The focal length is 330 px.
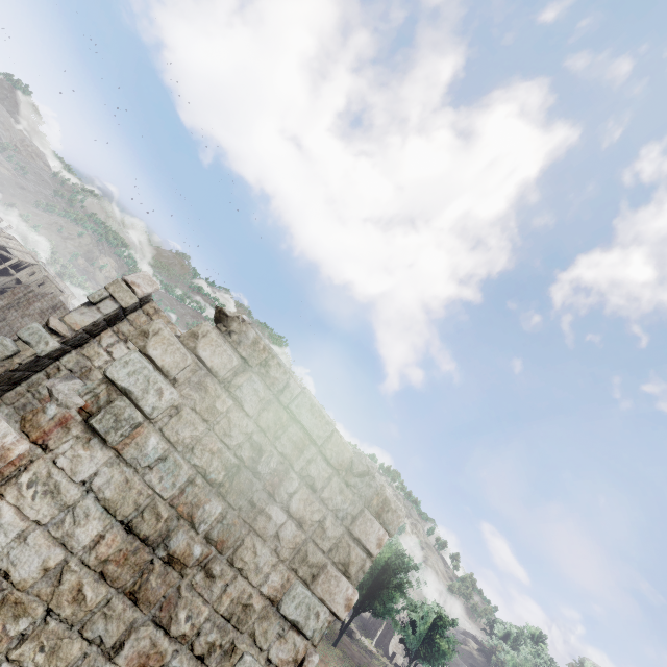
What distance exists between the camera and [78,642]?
3238 millimetres

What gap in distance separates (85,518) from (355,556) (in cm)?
344

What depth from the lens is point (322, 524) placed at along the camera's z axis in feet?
15.1

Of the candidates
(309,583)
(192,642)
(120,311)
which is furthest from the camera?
(120,311)

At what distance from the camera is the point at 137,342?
3.69 meters

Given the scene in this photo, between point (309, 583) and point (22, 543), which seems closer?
point (22, 543)

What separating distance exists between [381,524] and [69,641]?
3770 mm

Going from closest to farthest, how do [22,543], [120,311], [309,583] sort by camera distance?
[22,543], [309,583], [120,311]

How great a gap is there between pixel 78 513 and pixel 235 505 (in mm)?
1563

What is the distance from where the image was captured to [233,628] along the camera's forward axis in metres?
3.92

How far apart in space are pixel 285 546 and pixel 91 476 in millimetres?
2432

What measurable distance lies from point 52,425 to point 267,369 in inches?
88.9

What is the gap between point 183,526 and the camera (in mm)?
3777

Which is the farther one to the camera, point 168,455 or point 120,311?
point 120,311

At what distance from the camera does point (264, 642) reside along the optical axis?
407 centimetres

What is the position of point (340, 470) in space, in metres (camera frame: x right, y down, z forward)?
(0.10, 1.98, 4.82)

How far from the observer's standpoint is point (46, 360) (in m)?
6.95

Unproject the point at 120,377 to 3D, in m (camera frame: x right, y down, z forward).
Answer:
(-2.28, 0.47, 3.56)

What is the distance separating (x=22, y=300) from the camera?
113 feet

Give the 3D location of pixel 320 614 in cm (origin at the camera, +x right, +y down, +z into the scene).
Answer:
(-17, 369, 439)

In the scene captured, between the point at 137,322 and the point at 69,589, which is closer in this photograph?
the point at 69,589

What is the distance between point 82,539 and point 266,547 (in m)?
1.98

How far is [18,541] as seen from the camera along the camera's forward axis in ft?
10.2
